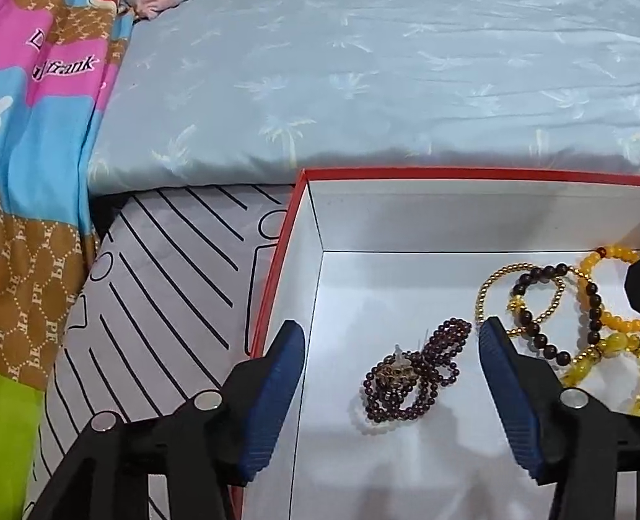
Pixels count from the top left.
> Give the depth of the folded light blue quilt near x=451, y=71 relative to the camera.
About 29.3 centimeters.
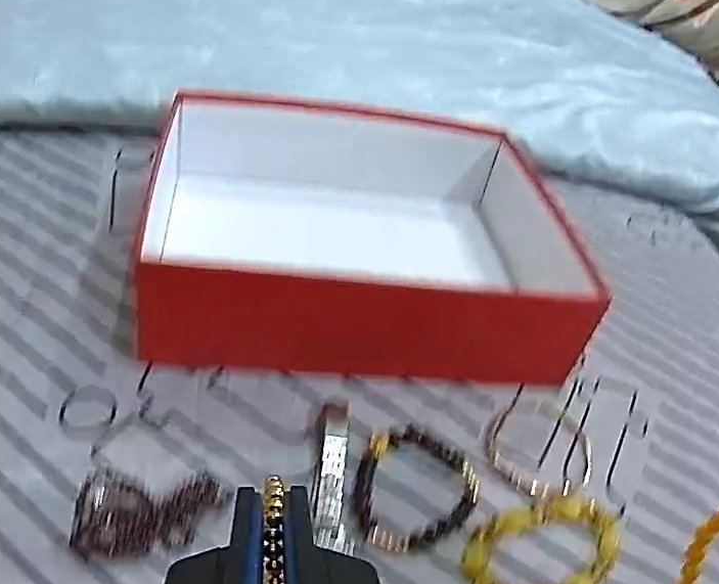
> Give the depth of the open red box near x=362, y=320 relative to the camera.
About 28.4 centimeters.
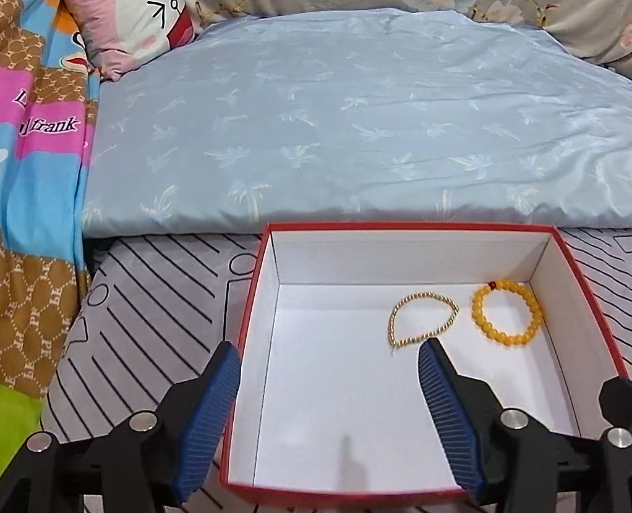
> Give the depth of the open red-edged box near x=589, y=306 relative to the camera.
About 21.0 centimeters.
